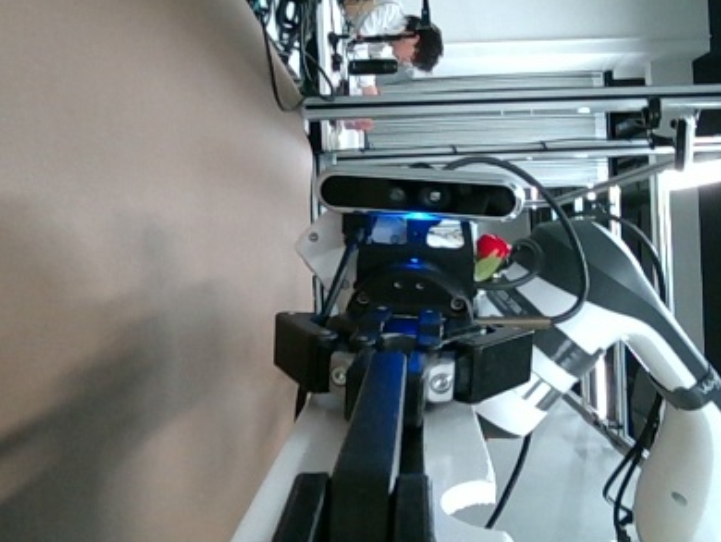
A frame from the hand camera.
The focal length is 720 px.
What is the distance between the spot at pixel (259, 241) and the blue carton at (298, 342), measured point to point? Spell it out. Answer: not found
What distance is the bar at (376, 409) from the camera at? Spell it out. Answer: one hundred seventy-eight millimetres
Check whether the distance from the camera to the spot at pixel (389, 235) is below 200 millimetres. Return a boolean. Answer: false
